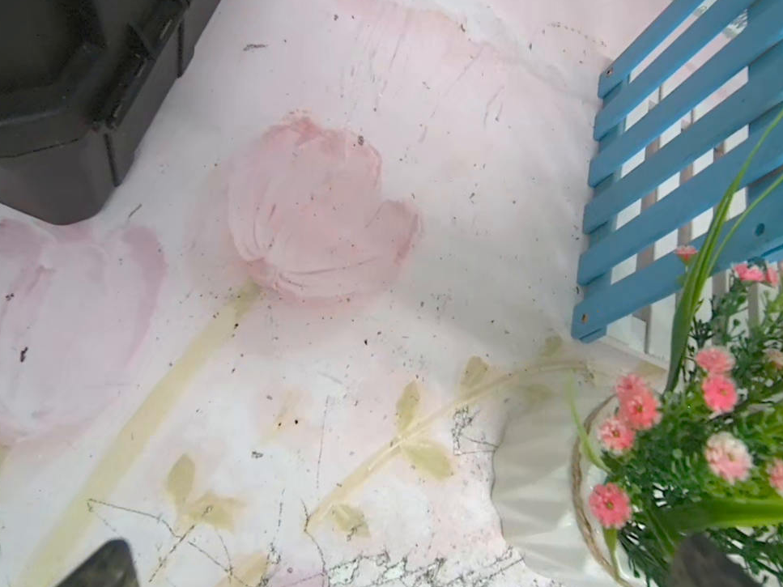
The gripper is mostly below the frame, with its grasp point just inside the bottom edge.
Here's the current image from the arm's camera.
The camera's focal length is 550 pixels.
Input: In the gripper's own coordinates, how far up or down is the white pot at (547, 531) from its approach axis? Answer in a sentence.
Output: In the end effector's frame, the vertical correction needed to align with the white pot at (547, 531) is 5.0 in down.
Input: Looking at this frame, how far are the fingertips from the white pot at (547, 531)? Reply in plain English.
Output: Straight-line range from the fingertips to the white pot at (547, 531): 7.0 in.
